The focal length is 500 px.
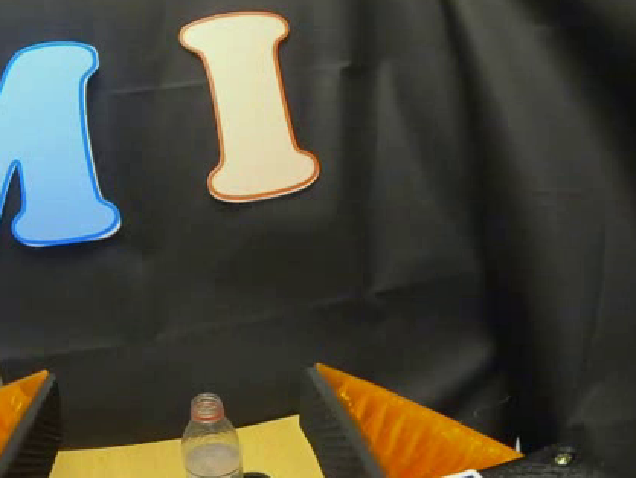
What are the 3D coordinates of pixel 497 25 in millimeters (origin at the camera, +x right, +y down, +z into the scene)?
(307, -351, 666)

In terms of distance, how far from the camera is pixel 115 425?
2.083ft

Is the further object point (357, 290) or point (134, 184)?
point (357, 290)

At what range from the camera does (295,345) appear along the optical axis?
73.9cm

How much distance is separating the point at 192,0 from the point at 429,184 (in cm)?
47.5

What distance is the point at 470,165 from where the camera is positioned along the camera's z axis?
2.485ft

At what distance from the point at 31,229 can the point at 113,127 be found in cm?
19.2

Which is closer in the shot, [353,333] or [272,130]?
[272,130]

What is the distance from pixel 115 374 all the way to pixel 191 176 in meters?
0.34

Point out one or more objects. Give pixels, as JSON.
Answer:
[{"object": "clear plastic bottle", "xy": [211, 463]}]

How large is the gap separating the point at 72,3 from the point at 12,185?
29.8 cm

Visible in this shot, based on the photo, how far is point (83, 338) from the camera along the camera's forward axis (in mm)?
604

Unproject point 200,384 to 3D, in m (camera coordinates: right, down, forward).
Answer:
(-0.159, 0.247, 0.684)

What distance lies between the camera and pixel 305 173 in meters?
0.71

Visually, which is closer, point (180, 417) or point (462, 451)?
point (462, 451)

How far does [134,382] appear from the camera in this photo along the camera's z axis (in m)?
0.64

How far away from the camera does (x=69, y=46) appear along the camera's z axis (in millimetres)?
535

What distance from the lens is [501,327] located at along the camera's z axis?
78.4 centimetres
